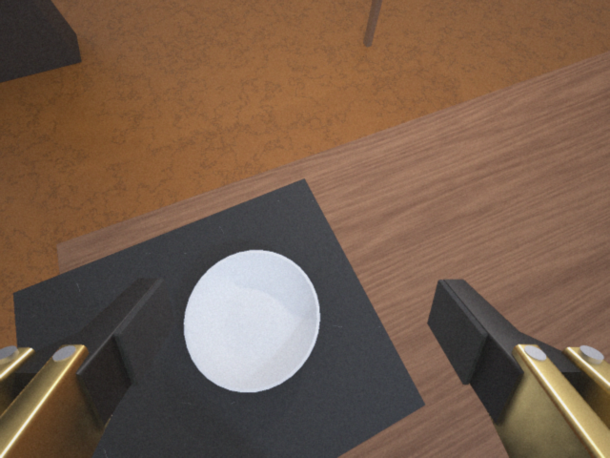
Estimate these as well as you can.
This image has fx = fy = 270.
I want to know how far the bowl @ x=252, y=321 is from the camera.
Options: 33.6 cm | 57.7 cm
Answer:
33.6 cm
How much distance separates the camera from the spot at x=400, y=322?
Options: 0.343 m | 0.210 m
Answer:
0.343 m
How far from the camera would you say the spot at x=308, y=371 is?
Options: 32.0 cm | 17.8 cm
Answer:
32.0 cm
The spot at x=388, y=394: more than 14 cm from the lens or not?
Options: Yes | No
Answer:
Yes
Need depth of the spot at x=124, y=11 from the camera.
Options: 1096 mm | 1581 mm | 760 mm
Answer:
1581 mm
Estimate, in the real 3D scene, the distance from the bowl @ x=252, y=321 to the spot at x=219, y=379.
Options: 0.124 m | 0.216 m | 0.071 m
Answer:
0.071 m
